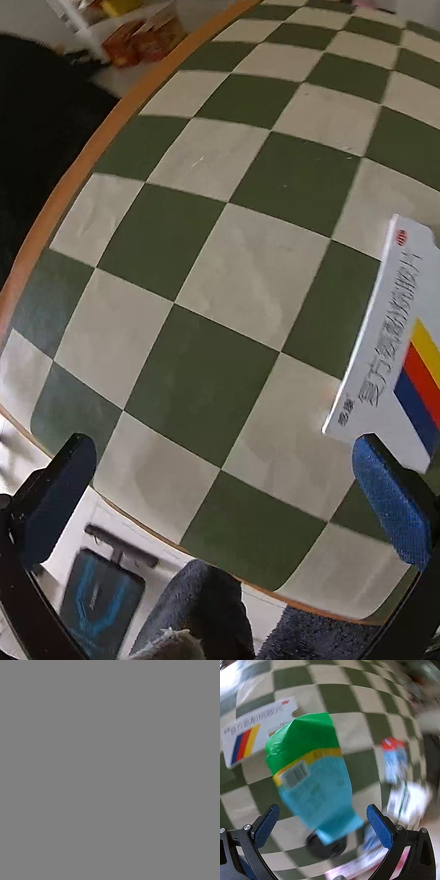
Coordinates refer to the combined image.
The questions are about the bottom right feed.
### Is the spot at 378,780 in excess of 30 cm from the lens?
no

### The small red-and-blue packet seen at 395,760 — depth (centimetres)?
I'd say 19.8 cm.

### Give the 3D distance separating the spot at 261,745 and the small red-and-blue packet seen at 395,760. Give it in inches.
About 10.1 in, straight-line.

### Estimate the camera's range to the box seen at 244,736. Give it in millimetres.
120 mm or so.

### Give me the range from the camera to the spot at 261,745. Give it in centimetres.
Depth: 13.3 cm.

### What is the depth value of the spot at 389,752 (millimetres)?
It's about 202 mm away.

